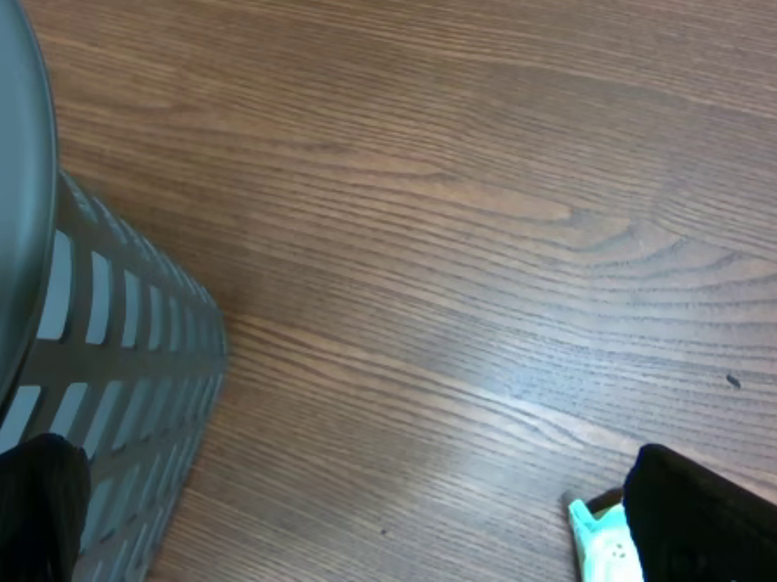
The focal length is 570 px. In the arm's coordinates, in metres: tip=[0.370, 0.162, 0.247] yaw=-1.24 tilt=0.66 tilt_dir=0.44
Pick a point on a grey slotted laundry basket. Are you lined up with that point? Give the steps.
Grey slotted laundry basket: pixel (2, 322)
Spot straight below the gripper: (387, 408)
Gap right in the picture: about -0.049 m
Gap up in the picture: about 0.022 m
Picture right, in the arm's axes = (cos(yaw), sin(yaw)) = (cos(-1.24), sin(-1.24)) = (0.325, -0.946)
Picture up, in the arm's axes = (-sin(yaw), cos(yaw)) = (0.946, 0.325)
Move = gap right * picture right + gap up * picture up = -0.049 * (0.325, -0.946) + 0.022 * (0.946, 0.325) = (0.005, 0.054) m
New position = tip + move = (0.370, 0.162) + (0.005, 0.054) = (0.375, 0.216) m
Length of the move = sqrt(0.005^2 + 0.054^2) = 0.054 m
Lined up (within 0.02 m)? 0.054 >= 0.02, so no
